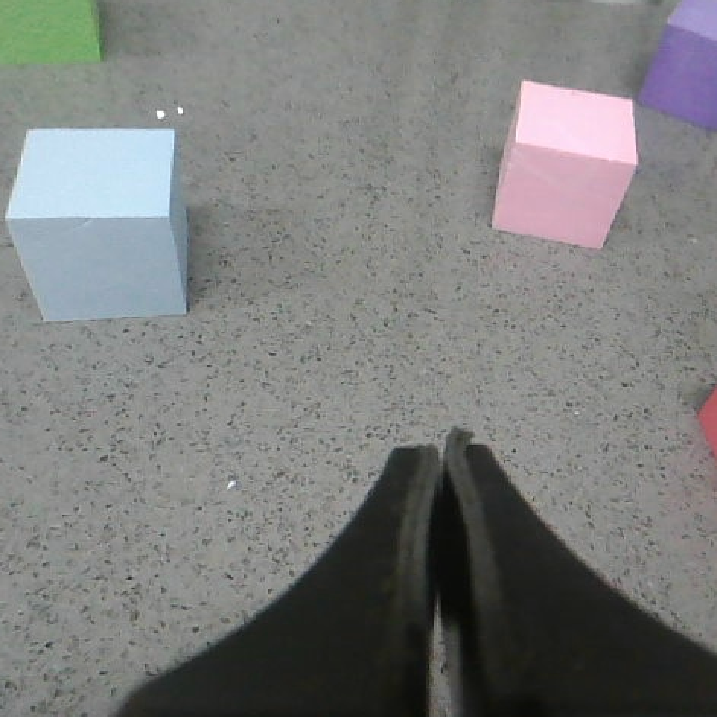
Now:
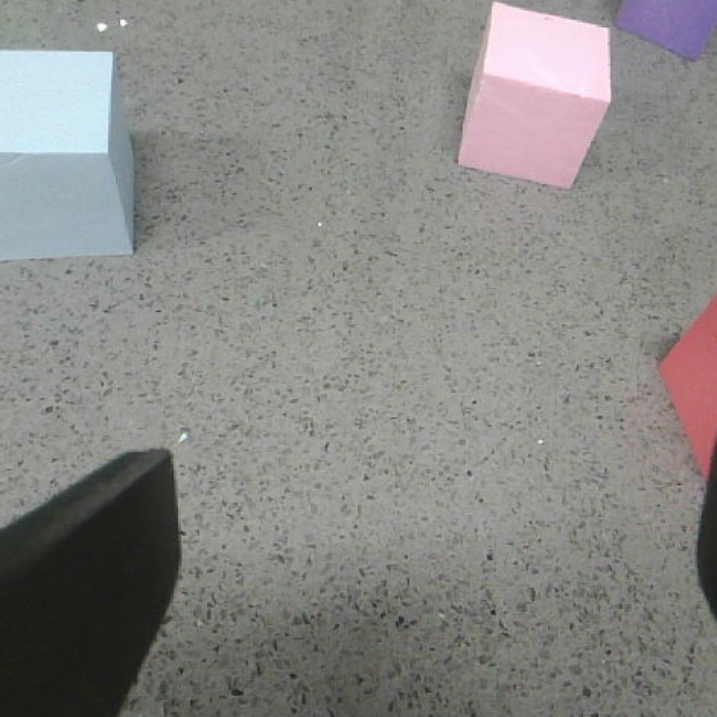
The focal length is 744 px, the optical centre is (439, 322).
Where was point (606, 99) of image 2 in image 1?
[633, 164]
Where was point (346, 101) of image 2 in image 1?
[385, 174]
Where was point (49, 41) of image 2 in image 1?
[113, 127]
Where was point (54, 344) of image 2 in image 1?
[110, 397]
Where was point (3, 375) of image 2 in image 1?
[62, 426]
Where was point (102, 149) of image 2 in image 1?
[164, 213]
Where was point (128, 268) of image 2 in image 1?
[182, 327]
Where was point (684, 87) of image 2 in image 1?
[707, 155]
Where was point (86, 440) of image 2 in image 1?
[138, 487]
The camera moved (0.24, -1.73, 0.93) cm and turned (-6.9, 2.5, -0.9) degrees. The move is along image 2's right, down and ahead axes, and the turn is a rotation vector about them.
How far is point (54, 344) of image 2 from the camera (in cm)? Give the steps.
In image 1: (110, 397)
Lens distortion: small
Corrected for the turn = (110, 397) rotated by (6.9, -2.5, 0.9) degrees = (72, 302)
Shift in y = 302 - 344 = -42 px
Pixels from centre = 302 - 322 = -20 px
Depth = (focal length × move down - pixels from centre × move ahead) / shift = (744 × (-1.73) - (-20) × 0.93) / (-42) = (-1287.12 - (-18.6)) / (-42) = -1268.52 / (-42) = 30.2 cm
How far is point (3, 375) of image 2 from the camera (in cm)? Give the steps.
In image 1: (62, 426)
Lens distortion: small
Corrected for the turn = (62, 426) rotated by (6.9, -2.5, 0.9) degrees = (23, 331)
Shift in y = 331 - 375 = -44 px
Pixels from centre = 331 - 322 = 9 px
Depth = (focal length × move down - pixels from centre × move ahead) / shift = (744 × (-1.73) - 9 × 0.93) / (-44) = (-1287.12 - 8.37) / (-44) = -1295.49 / (-44) = 29.4 cm
